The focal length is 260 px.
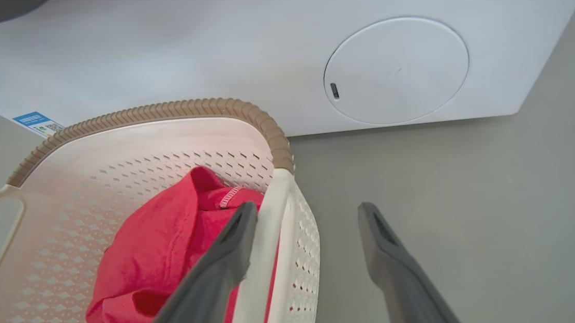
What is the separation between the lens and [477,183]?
0.204 meters

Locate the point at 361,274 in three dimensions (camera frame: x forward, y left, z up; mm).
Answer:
(207, -62, -95)

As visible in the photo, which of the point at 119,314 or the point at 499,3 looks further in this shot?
the point at 119,314

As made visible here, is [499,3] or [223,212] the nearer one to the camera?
[499,3]

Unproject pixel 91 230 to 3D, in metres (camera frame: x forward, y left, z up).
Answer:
(0.270, 0.203, -0.072)

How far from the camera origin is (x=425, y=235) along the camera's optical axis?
202mm

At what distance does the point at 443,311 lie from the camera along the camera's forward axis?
0.058 m

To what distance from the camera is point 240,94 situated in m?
0.234

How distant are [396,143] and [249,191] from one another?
14.9 cm

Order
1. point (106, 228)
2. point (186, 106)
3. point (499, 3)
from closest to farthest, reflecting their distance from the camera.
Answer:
point (499, 3) < point (186, 106) < point (106, 228)

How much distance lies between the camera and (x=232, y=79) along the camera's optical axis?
21.9cm

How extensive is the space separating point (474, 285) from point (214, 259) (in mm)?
197

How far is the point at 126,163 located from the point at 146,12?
0.438 feet

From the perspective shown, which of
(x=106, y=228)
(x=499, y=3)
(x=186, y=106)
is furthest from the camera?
(x=106, y=228)

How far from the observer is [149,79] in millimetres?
234

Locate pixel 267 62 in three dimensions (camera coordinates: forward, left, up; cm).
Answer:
(19.4, 1.4, 7.5)

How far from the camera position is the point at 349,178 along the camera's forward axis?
0.806 ft

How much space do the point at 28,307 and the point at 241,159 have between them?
0.775 ft

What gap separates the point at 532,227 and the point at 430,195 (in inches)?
2.91

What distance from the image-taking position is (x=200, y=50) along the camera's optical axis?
196mm

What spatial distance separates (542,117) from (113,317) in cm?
37.7

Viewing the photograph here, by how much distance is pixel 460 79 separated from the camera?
17.2cm

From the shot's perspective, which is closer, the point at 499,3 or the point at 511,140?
the point at 499,3
